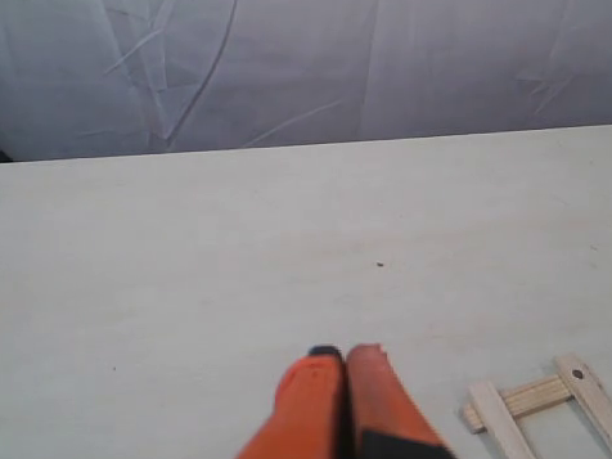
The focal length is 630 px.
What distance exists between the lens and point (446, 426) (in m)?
0.414

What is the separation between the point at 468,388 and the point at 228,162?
1.081ft

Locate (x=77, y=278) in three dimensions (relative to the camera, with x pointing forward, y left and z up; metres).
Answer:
(0.493, 0.172, -0.037)

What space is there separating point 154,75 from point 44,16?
0.401 ft

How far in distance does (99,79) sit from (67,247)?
0.277 meters

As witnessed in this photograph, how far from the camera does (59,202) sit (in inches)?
22.15

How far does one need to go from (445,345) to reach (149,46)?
1.516ft

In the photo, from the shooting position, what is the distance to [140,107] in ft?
2.475

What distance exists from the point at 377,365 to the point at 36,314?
0.412 metres

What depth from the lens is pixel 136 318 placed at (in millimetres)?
467

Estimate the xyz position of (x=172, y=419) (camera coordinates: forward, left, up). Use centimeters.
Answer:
(40.5, 8.3, -11.9)

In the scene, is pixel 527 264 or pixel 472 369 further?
pixel 527 264

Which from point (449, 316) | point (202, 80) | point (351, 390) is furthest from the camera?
point (202, 80)

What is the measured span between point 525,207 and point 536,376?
0.215 m

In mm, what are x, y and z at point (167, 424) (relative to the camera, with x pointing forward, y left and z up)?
(402, 85, -121)

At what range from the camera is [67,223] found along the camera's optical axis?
1.779 feet

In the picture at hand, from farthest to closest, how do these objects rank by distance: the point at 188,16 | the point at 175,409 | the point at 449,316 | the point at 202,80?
1. the point at 202,80
2. the point at 188,16
3. the point at 449,316
4. the point at 175,409

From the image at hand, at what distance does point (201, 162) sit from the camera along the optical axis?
2.062 ft

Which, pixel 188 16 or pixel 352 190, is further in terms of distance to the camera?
pixel 188 16

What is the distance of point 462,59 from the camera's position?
0.791 m

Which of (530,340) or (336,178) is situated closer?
(530,340)

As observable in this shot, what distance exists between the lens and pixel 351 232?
1.851 ft

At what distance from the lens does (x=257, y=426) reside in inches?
15.94
